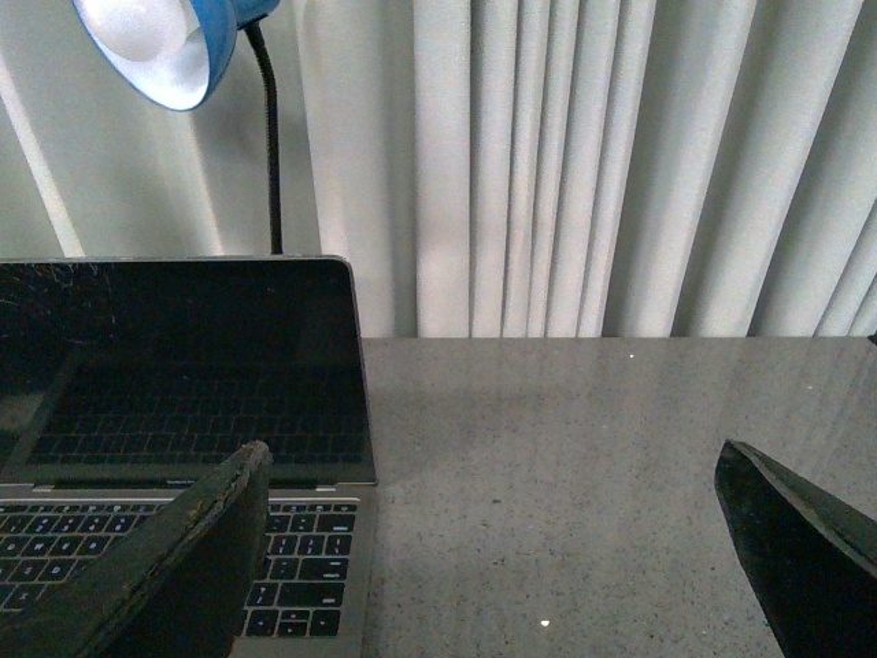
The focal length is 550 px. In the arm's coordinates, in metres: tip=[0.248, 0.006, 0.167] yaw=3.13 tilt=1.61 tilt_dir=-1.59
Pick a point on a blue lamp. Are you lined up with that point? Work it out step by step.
Blue lamp: pixel (166, 47)
Where the gripper would land if lowered vertically: below the image
Gap right in the image: about -0.180 m
Gap up in the image: about 0.310 m
Image right, in the arm's axes = (cos(yaw), sin(yaw)) = (cos(3.13), sin(3.13)) = (-1.000, 0.012)
Image up, in the arm's axes = (-sin(yaw), cos(yaw)) = (-0.012, -1.000)
Move = gap right * image right + gap up * image up = -0.180 * (-1.000, 0.012) + 0.310 * (-0.012, -1.000) = (0.176, -0.312) m
Goal = tip + move = (0.248, 0.006) + (0.176, -0.312) = (0.424, -0.306) m
Distance to move = sqrt(0.176^2 + (-0.312)^2) = 0.358 m
Lined up (within 0.02 m)? 0.358 >= 0.02, so no
